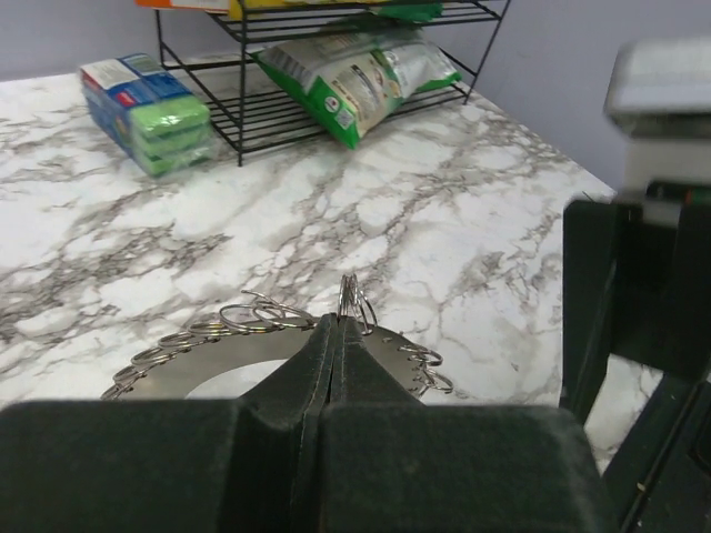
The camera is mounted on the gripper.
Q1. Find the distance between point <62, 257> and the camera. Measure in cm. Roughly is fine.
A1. 37 centimetres

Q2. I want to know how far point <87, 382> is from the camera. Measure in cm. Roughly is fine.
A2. 31 centimetres

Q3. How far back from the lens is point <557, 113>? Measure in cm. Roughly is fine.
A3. 73 centimetres

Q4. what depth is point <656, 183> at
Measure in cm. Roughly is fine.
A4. 18 centimetres

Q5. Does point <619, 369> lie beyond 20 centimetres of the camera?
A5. yes

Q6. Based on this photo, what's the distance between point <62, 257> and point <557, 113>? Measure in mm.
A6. 739 millimetres

